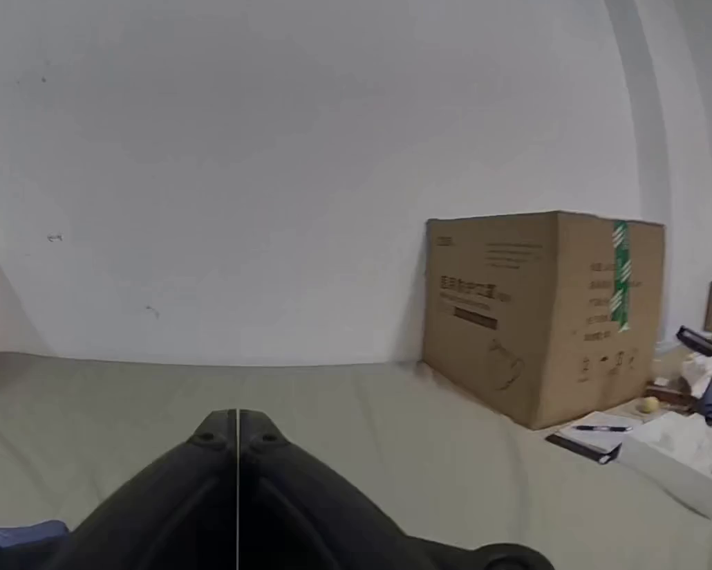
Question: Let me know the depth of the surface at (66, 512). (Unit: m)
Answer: about 0.389 m

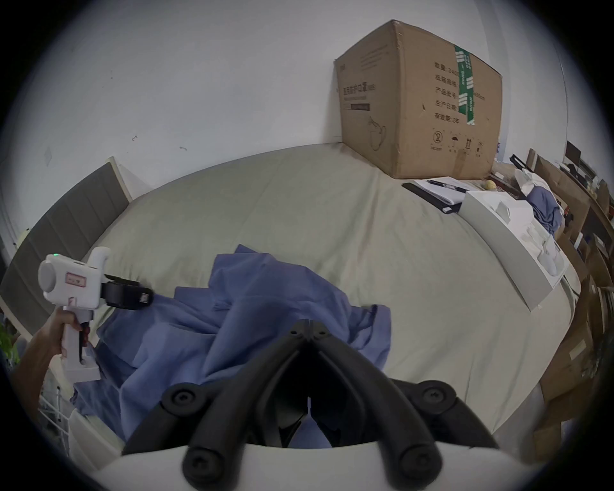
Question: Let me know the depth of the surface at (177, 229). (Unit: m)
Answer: about 0.406 m

